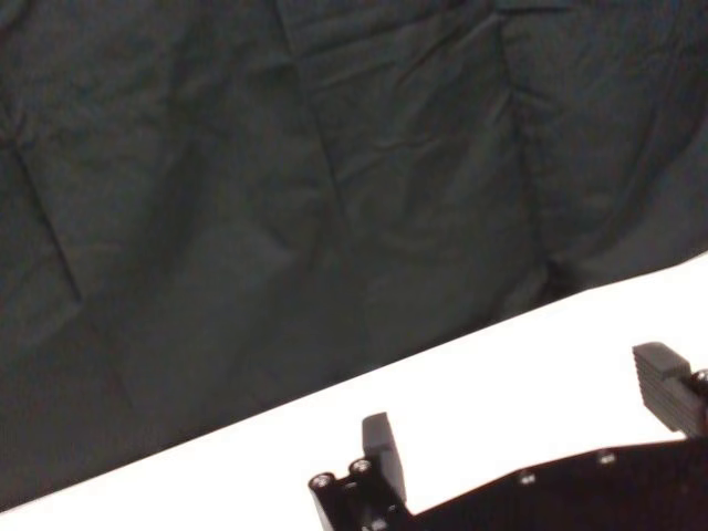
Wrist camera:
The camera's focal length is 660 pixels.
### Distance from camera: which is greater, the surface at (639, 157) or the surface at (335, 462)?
the surface at (639, 157)

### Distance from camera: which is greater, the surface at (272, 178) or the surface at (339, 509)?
the surface at (272, 178)

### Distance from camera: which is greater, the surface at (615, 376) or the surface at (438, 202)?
the surface at (438, 202)

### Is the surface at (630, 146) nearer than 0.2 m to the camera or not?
no

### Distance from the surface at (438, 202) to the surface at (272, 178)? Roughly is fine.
about 0.14 m

